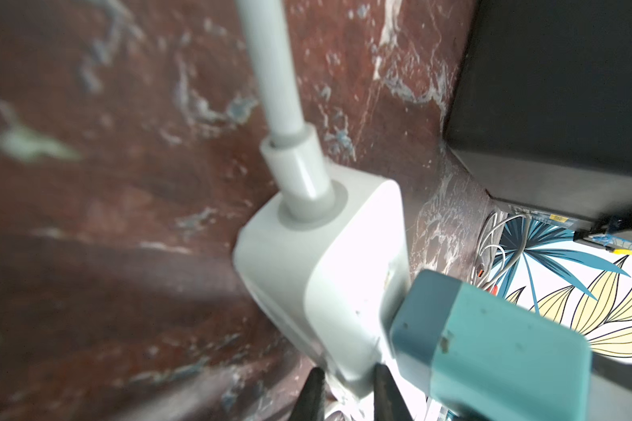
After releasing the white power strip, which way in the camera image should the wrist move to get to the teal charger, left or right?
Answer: right
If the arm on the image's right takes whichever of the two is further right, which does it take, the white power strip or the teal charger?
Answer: the teal charger
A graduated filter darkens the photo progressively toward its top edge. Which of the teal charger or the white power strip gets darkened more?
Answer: the white power strip
